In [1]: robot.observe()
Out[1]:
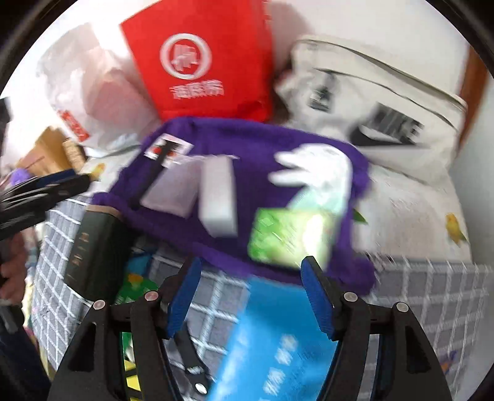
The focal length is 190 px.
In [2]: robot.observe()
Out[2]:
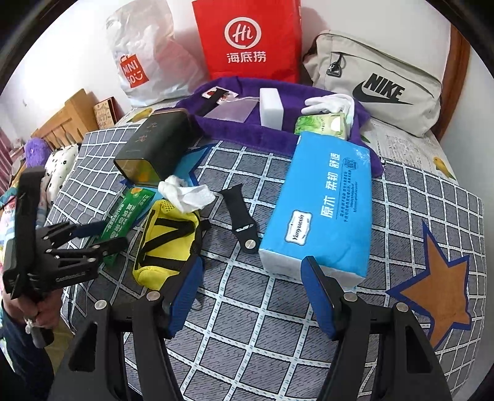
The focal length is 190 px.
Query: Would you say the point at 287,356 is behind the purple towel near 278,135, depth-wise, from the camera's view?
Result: nope
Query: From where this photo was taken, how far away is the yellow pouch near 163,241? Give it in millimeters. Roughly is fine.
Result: around 184 mm
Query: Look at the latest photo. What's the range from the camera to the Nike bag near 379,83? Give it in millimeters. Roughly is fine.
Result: around 255 mm
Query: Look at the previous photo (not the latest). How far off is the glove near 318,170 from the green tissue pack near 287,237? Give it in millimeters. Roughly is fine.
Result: around 89 mm
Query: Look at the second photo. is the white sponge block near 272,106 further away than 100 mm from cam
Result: yep
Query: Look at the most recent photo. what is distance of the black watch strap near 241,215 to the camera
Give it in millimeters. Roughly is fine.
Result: around 217 mm
